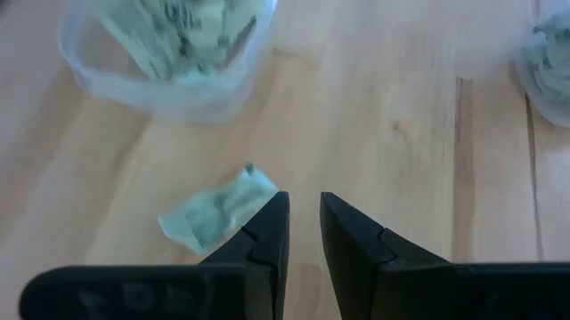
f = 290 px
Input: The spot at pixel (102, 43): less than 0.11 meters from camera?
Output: Nope
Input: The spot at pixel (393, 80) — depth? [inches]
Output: Depth: 7 inches.
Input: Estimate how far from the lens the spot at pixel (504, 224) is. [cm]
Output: Somewhere near 15 centimeters.
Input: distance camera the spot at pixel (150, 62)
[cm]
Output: I'd say 16 centimeters.
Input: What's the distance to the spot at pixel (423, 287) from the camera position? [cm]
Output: Approximately 4 centimeters.
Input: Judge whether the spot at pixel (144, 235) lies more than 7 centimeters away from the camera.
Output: Yep
